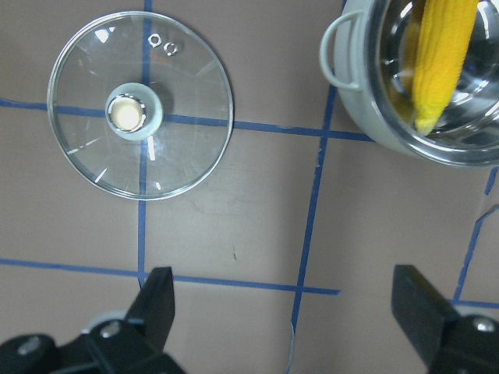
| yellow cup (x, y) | not in the image |
| pixel of the corn | (440, 62) |
